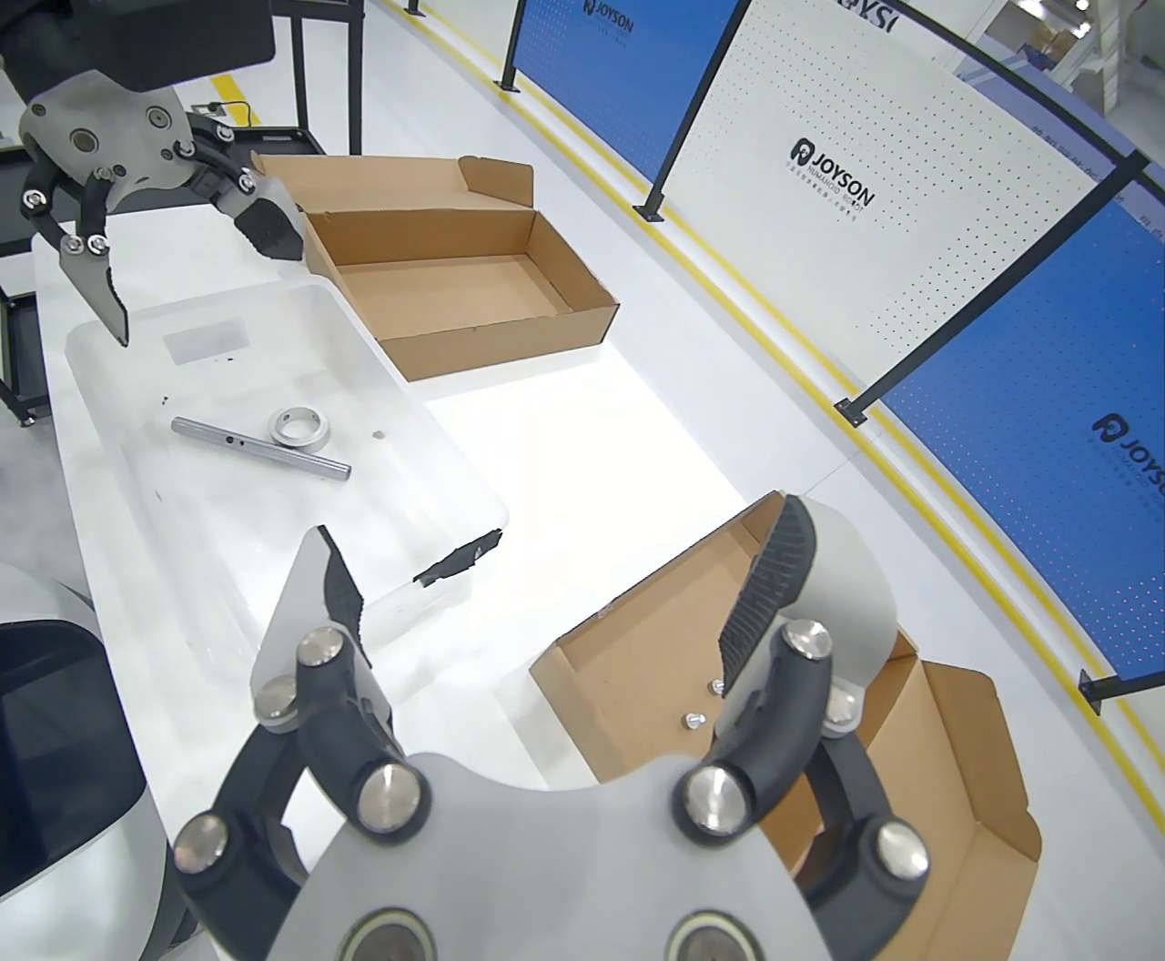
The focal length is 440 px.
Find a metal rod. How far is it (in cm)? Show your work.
Position in the image: (224, 439)
Edge pixels: (171, 422), (349, 475)
Size in the image = √((349 - 171)² + (475 - 422)²) = 186 px
Physical size ≈ 15.1 cm
Depth = focal length · physical size / size in the image = 440 · 15.1 / 186 = 35.7 cm
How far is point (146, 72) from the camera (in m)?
0.141
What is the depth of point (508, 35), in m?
2.349
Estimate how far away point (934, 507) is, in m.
1.624
